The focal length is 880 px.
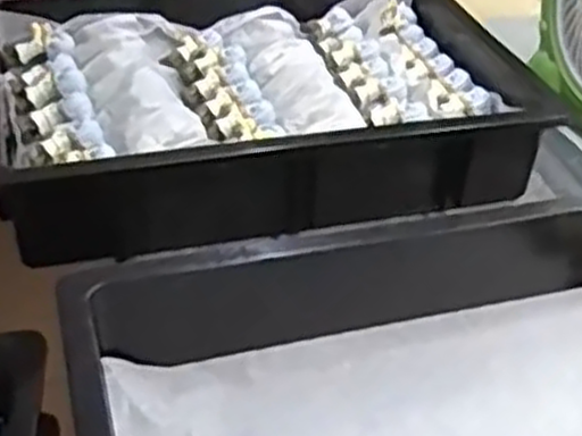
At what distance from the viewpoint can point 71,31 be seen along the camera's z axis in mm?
794

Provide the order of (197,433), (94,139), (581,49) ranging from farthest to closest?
(581,49) > (94,139) > (197,433)

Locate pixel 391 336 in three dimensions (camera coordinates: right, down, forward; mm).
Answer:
(62, 74, 546)

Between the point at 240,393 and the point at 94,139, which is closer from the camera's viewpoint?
the point at 240,393

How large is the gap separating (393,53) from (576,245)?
0.26m

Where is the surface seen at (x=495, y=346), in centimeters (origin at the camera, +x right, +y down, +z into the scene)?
(12.7, 8.0, 54.6)

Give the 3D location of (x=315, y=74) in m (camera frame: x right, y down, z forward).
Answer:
(0.020, -0.118, 0.717)

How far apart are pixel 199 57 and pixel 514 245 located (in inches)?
12.60

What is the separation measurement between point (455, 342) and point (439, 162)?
14.4cm

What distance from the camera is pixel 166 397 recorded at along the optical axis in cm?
49.9

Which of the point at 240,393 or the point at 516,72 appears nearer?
the point at 240,393

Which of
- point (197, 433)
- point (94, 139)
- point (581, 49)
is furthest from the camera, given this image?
point (581, 49)

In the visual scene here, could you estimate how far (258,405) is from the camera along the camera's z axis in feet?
1.67

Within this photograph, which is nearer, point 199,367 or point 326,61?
point 199,367

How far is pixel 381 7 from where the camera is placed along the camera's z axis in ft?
2.70

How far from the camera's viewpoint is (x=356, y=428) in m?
0.50

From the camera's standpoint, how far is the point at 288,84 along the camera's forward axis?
72.6 centimetres

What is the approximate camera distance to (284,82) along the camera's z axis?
2.397 ft

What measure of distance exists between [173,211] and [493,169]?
0.790ft

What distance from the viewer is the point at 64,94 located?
71.5cm

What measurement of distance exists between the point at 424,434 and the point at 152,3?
0.51 m

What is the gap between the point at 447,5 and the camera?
82.4cm

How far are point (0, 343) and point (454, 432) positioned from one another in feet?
0.98
